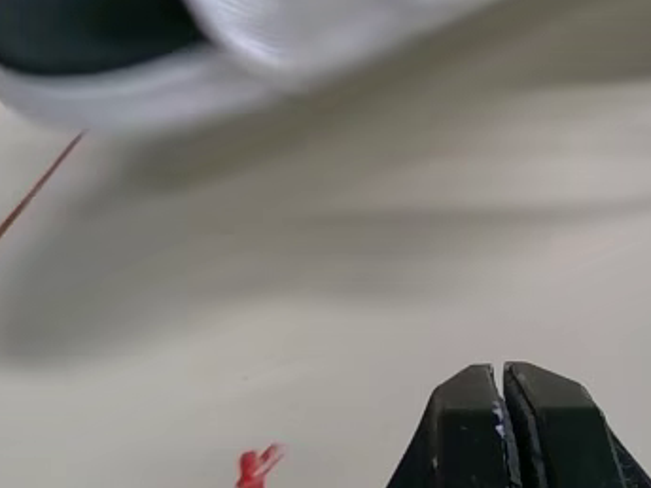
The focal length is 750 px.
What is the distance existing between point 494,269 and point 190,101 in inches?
3.22

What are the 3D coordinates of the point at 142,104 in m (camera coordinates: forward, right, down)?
(0.185, -0.042, -0.032)

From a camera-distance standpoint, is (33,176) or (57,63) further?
(33,176)

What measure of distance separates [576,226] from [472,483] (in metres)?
0.122

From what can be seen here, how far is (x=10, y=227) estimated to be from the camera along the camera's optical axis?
0.240 meters

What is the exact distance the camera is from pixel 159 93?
18.3 centimetres

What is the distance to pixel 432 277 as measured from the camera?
0.570 ft

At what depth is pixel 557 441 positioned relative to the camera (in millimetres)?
67

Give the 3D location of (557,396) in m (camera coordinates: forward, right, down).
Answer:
(0.074, 0.024, 0.016)

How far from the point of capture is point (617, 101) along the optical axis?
20.6 cm

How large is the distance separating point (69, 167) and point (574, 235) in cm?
16.7

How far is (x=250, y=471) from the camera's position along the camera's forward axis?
0.147 metres

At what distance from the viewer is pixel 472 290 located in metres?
0.167

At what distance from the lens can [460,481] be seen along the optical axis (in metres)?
0.065

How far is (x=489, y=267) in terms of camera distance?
0.171m

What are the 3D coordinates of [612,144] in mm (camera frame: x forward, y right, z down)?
(193, 76, -27)

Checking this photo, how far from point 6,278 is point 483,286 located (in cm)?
13.6

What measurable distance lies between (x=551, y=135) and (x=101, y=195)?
5.34 inches

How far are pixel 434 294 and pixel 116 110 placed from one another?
87 mm
